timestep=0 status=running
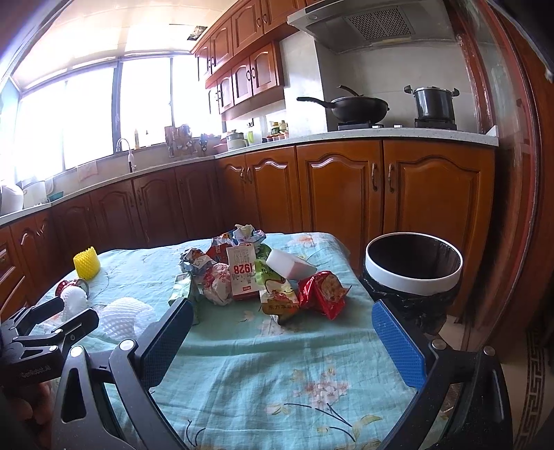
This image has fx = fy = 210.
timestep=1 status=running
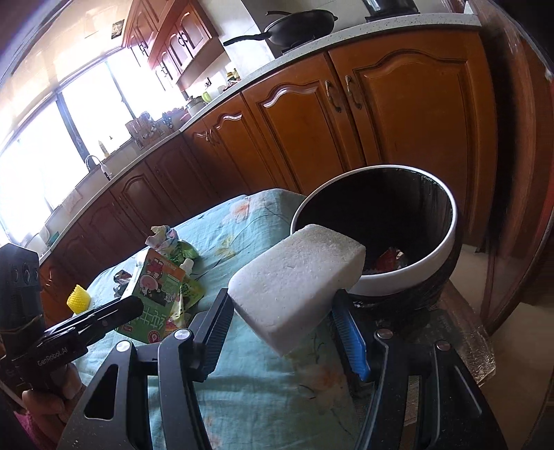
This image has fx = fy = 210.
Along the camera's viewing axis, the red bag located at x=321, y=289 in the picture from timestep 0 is 11 inches out.
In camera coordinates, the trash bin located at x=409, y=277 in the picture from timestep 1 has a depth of 6 inches.
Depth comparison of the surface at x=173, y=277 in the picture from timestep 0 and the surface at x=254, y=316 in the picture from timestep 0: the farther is the surface at x=173, y=277 in the picture from timestep 0.
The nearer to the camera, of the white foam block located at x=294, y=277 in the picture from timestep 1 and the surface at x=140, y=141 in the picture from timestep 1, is the white foam block located at x=294, y=277 in the picture from timestep 1.
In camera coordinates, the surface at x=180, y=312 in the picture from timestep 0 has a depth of 4 inches.
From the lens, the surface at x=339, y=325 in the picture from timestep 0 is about 10 inches away.
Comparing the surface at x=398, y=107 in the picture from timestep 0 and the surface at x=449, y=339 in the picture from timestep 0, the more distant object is the surface at x=398, y=107 in the picture from timestep 0.
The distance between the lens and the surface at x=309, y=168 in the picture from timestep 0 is 41 inches.
